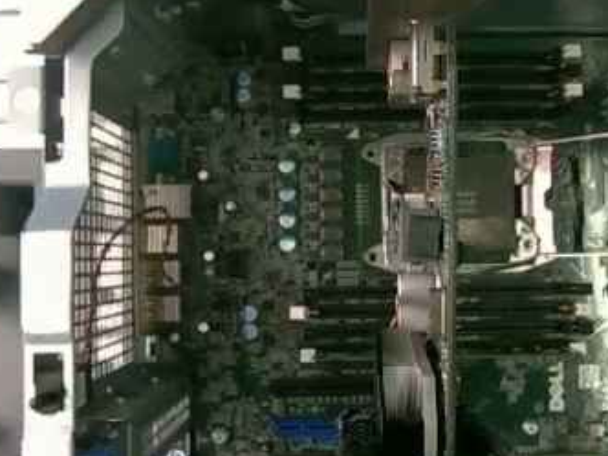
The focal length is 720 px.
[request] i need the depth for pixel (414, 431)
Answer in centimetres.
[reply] 13.3 centimetres
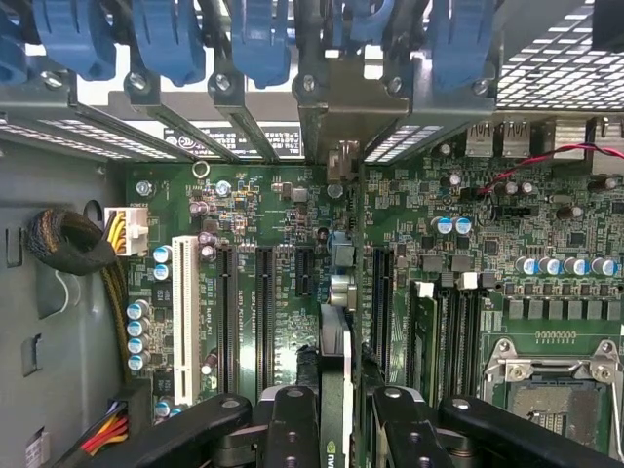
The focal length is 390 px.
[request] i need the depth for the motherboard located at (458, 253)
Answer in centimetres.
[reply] 20.2 centimetres
